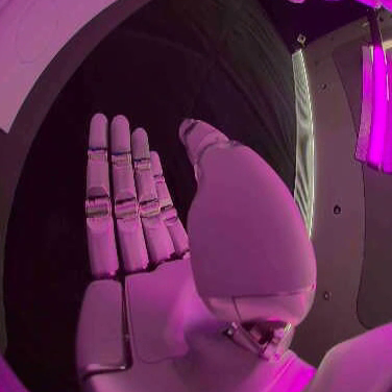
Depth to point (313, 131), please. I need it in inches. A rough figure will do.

approximately 56 in

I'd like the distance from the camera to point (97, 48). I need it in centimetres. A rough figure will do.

approximately 17 cm

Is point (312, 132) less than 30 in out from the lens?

nope

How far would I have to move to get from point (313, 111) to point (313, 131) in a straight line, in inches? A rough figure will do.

approximately 12 in

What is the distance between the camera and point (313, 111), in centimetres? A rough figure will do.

approximately 143 cm

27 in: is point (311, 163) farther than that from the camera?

yep

